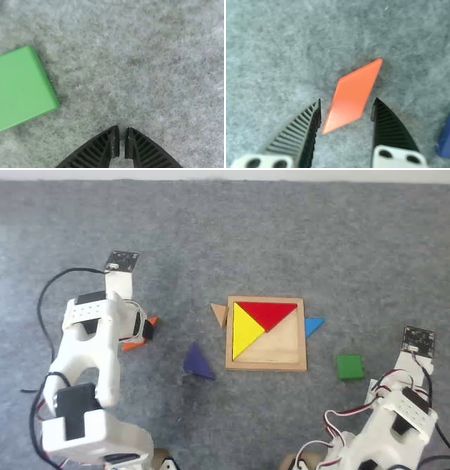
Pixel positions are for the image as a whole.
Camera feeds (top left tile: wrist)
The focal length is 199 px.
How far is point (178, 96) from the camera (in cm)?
12.3
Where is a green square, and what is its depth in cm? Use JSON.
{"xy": [18, 88], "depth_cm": 10.2}
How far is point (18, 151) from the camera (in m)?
0.116
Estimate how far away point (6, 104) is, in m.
0.102
